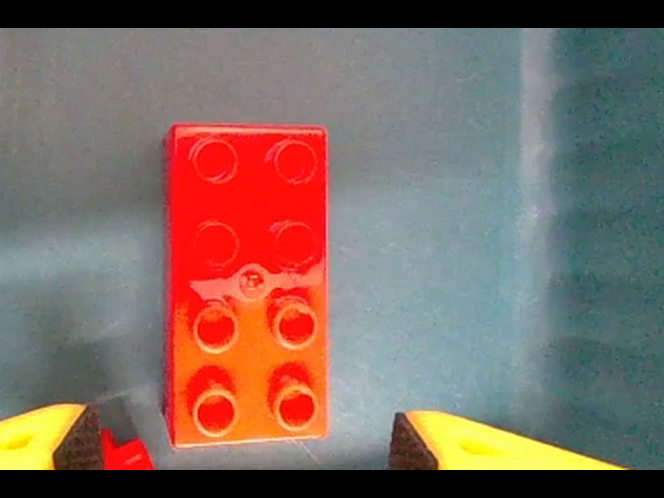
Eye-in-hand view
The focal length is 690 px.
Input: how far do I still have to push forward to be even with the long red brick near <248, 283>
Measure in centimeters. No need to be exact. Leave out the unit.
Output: 4
